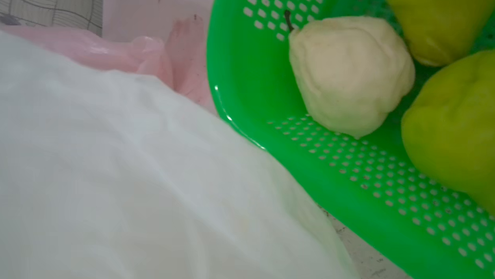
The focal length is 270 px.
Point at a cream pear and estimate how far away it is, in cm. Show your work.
Position in the image: (348, 73)
Edge pixels: (333, 18), (376, 128)
Size in pixels = sqrt((376 - 333)**2 + (128 - 18)**2) = 118 px
Real size ~ 7.2 cm
Depth = focal length * real size / size in pixels = 270 * 7.2 / 118 = 16.5 cm
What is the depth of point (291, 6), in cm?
20.2
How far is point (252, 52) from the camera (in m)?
0.196
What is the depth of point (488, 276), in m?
0.115
